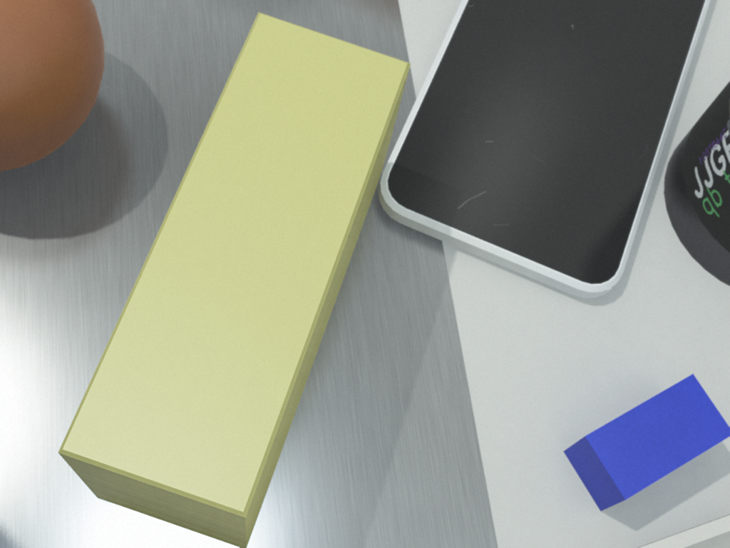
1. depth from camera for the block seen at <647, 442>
26 cm
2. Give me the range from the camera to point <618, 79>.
31 cm
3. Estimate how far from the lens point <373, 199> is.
30 cm
